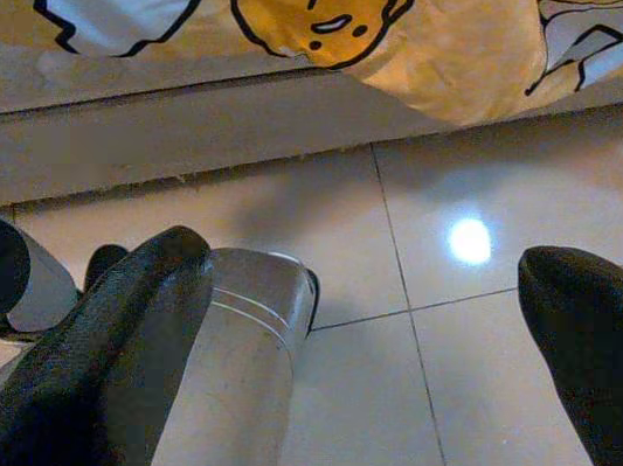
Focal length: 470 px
Q: Farther one, the spot at (462, 95) or the spot at (403, 426)?
A: spot at (403, 426)
Q: Can you tell how far the spot at (373, 227) is from the camera, in centimeters? Digits only.
A: 70.6
Q: Out of the spot at (324, 389) and the spot at (196, 293), which one is the farther away?
A: spot at (324, 389)
Q: Compare the spot at (83, 101) with the spot at (617, 326): which one is closer to the camera?
A: spot at (617, 326)
Q: Now find how far the spot at (83, 101) is from the spot at (373, 227). Report lengths in centimeters. Digits only.
A: 41.1
Q: Could you tell me how far apart the spot at (196, 293) and the spot at (324, 389) really are, in centimeters? Digits only.
A: 59.8
